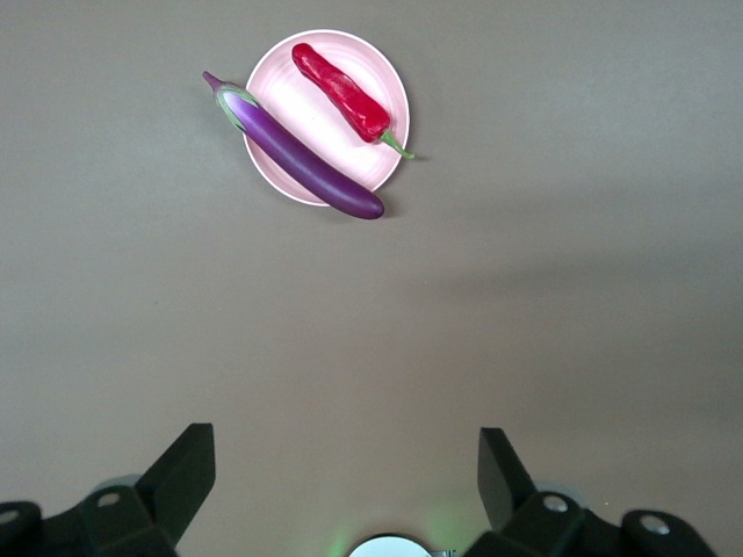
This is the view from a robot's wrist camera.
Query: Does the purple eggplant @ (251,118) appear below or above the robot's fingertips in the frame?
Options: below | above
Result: above
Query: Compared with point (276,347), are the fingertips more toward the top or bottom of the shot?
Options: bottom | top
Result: bottom
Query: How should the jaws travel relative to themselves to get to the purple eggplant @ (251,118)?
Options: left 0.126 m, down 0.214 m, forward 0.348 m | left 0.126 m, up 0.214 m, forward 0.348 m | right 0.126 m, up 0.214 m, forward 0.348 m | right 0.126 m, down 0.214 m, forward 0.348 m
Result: left 0.126 m, up 0.214 m, forward 0.348 m
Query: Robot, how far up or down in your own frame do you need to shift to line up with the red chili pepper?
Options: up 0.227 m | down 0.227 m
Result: up 0.227 m
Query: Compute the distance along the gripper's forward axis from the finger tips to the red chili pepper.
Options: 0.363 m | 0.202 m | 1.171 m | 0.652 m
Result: 0.363 m
